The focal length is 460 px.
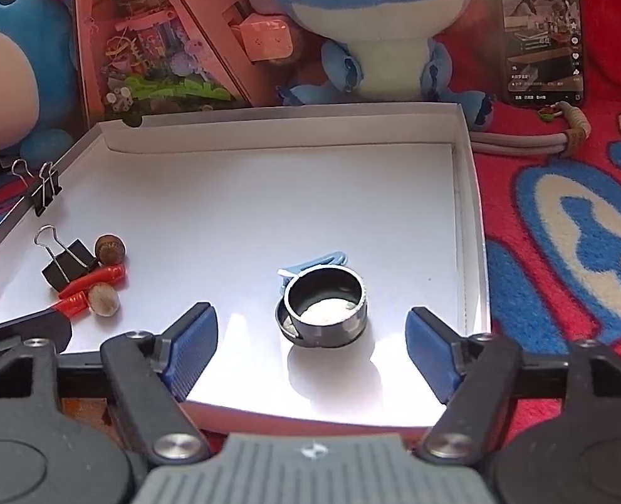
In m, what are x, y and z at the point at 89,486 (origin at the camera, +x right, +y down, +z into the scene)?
(-0.027, 0.030, 0.048)

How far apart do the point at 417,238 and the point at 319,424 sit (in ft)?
0.431

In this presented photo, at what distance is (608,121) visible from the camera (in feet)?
1.017

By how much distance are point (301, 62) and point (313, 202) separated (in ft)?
0.426

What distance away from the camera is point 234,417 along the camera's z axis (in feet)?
0.557

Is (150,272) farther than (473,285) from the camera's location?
Yes

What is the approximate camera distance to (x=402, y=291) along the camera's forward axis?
0.764 ft

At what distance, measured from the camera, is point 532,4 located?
31.5 cm

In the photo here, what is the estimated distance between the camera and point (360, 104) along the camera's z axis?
0.308m

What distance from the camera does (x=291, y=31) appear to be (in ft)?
1.077

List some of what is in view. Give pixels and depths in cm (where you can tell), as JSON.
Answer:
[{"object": "phone", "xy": [541, 14], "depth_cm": 31.7}, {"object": "black ring-shaped cap", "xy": [324, 302]}]

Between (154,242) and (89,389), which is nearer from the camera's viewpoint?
(89,389)

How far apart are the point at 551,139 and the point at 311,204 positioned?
6.66 inches

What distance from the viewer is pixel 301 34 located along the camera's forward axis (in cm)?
33.3

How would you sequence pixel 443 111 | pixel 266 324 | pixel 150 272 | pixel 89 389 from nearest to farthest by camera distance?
pixel 89 389
pixel 266 324
pixel 150 272
pixel 443 111

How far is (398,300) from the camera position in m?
0.229

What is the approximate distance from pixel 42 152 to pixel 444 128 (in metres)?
0.353

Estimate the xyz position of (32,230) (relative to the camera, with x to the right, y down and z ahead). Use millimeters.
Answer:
(-204, -11, 300)
